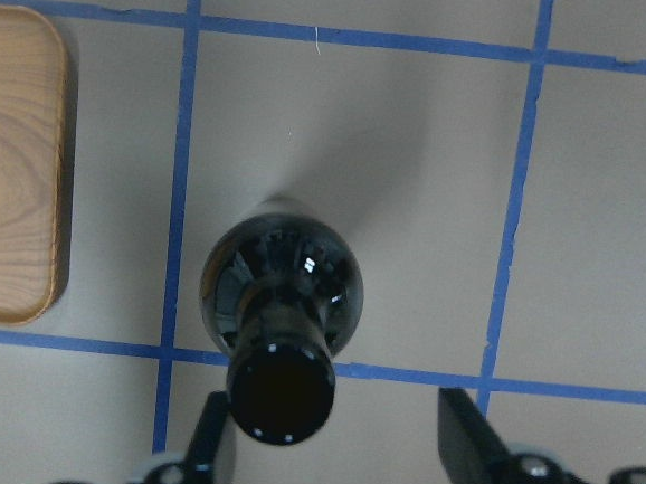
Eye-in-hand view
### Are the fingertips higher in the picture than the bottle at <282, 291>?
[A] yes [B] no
B

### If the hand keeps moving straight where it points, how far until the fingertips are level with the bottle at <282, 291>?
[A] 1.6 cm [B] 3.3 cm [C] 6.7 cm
B

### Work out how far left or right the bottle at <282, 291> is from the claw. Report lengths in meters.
0.017 m to the left.

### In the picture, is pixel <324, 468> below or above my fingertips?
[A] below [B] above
A

